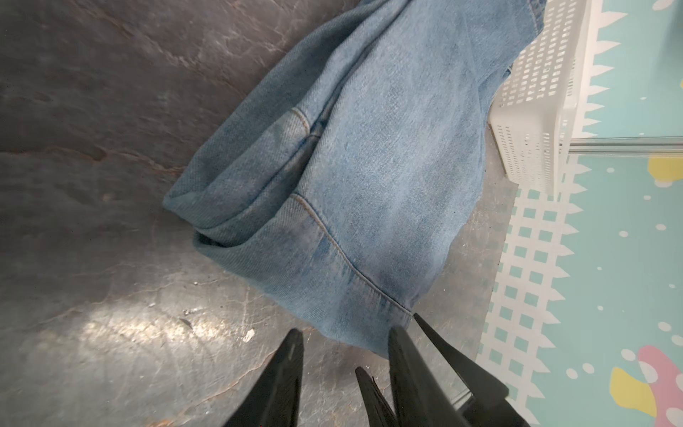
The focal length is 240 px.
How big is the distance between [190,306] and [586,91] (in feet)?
2.805

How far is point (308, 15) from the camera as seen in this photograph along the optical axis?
153mm

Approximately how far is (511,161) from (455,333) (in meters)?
0.359

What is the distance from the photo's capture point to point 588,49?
0.489m

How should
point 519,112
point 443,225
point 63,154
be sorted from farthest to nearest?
point 519,112 → point 443,225 → point 63,154

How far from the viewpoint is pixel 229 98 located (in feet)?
0.419

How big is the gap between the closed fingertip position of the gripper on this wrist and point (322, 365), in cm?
14.2

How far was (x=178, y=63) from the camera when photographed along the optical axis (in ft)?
0.362

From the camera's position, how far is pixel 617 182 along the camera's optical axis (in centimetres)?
65.6

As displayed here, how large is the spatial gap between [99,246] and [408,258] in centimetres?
21.4

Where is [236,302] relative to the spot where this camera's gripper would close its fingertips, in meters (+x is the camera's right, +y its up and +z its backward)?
(-0.066, -0.004, -0.052)

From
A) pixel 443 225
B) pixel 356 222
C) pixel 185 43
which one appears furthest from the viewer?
pixel 443 225

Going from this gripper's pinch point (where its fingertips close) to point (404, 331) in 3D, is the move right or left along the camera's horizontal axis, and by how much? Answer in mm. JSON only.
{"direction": "right", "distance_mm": 22}

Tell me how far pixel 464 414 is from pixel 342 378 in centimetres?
11.0

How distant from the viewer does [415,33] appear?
0.170 meters

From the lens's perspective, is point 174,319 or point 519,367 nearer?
point 174,319

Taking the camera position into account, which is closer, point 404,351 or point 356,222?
point 404,351

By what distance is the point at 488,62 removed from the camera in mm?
298

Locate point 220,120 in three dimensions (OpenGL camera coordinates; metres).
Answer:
(-0.065, 0.043, -0.126)

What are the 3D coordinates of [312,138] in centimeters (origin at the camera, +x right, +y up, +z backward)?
(-1.6, 3.4, -12.4)

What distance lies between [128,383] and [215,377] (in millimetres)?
43

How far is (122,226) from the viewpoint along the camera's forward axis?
10.5 cm

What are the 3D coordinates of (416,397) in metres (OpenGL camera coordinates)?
(0.019, -0.046, -0.062)

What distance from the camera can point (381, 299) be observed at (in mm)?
219

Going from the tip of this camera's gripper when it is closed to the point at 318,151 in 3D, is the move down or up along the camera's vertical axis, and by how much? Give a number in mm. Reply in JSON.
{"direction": "up", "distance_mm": 78}

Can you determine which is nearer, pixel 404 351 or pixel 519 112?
pixel 404 351

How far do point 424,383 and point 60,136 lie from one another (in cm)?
14.8
